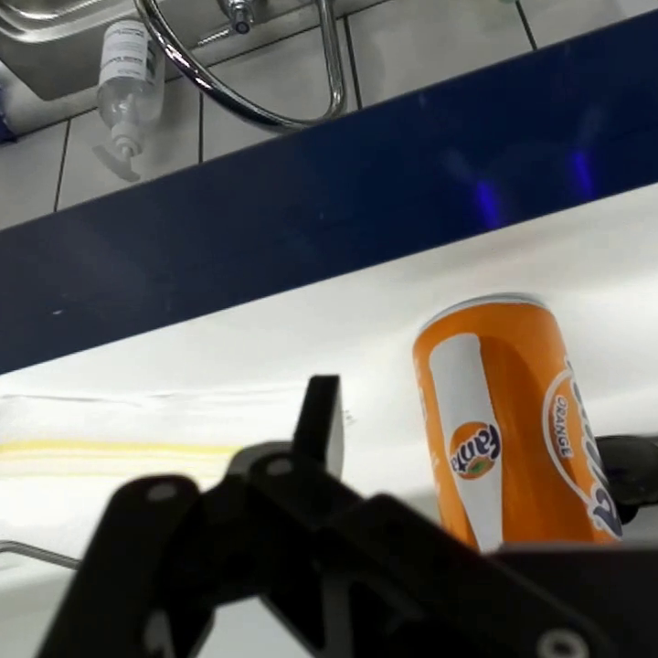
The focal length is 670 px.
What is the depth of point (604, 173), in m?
0.205
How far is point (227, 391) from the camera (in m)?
0.270
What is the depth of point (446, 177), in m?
0.223
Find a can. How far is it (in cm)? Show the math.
Location: (500, 419)
Edges: (427, 440), (584, 413)
Size in pixels = sqrt((584 - 427)^2 + (440 - 413)^2) = 159 px
Actual size: about 5.4 cm
Depth = focal length * actual size / size in pixels = 670 * 5.4 / 159 = 22.8 cm
